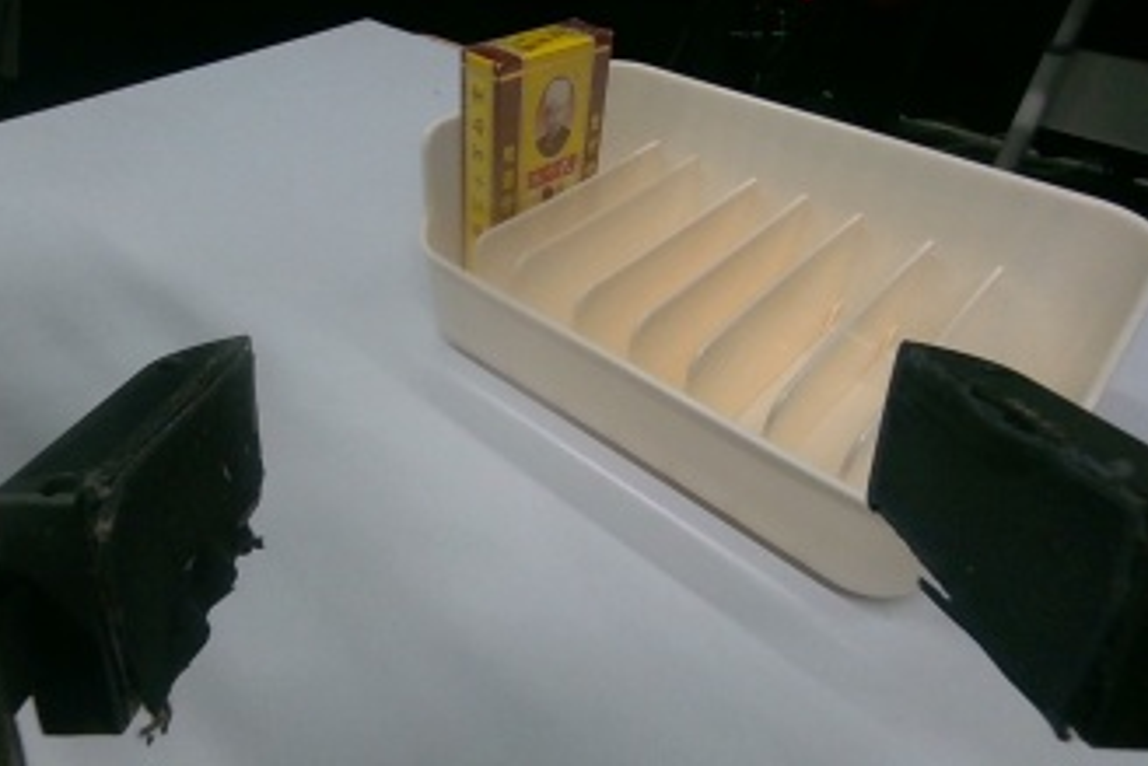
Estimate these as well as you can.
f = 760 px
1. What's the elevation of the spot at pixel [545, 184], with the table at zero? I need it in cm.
6.9 centimeters
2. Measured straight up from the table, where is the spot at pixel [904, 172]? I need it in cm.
8.3 centimeters
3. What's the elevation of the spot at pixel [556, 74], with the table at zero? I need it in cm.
11.6 centimeters
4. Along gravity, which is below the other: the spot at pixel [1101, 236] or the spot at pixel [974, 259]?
the spot at pixel [974, 259]
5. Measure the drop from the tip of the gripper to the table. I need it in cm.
14.2 centimeters
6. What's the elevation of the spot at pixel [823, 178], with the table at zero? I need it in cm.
7.2 centimeters
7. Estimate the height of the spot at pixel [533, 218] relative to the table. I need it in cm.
6.1 centimeters
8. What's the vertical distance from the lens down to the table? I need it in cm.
21.8 centimeters
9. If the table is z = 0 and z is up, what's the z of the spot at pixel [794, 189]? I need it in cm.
6.3 centimeters
